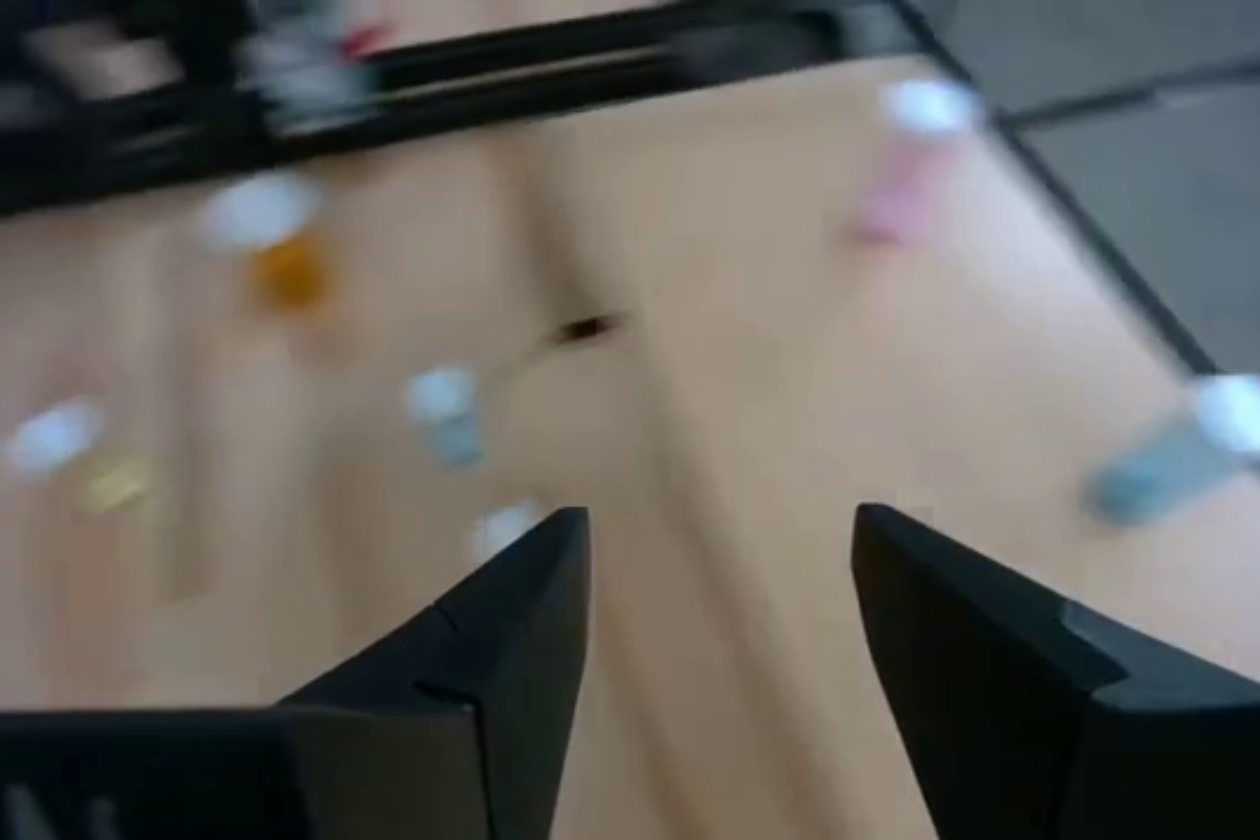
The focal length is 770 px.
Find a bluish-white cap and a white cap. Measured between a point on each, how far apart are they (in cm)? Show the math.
Bluish-white cap: pixel (444, 388), depth ≈ 36.4 cm
White cap: pixel (1258, 418), depth ≈ 21.2 cm
Offset across the image ≈ 27.2 cm
Depth offset = 36.4 − 21.2 = 15.2 cm
Straight-line distance = √(offset across the image² + depth offset²) = √(27.2² + 15.2²) = 31.2 cm
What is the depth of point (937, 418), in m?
0.277
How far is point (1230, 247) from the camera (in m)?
1.756
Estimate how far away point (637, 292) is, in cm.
29.5
